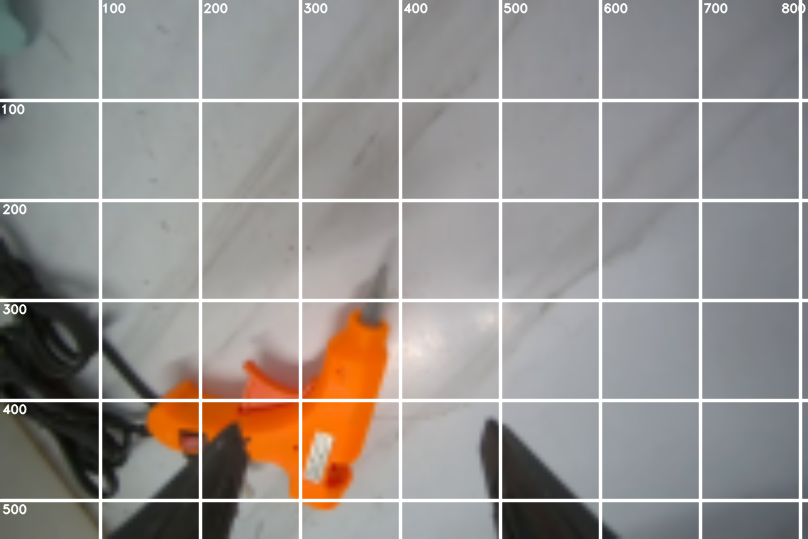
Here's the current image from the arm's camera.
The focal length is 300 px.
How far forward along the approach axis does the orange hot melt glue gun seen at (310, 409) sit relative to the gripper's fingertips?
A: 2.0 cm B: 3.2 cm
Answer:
B
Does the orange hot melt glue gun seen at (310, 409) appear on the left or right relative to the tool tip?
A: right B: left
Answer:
B
